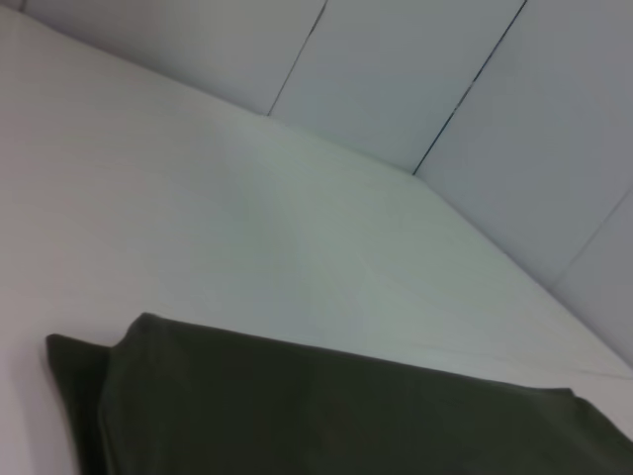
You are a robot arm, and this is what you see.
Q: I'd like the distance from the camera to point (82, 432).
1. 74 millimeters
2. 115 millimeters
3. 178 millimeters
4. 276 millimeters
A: 4. 276 millimeters
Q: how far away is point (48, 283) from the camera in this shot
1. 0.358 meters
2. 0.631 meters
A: 1. 0.358 meters
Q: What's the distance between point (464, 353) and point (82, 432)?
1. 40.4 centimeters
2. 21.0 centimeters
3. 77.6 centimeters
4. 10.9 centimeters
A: 1. 40.4 centimeters
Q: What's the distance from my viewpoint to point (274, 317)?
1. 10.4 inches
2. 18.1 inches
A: 2. 18.1 inches
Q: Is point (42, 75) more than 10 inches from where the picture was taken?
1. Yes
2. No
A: 1. Yes
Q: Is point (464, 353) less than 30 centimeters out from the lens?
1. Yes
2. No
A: 2. No
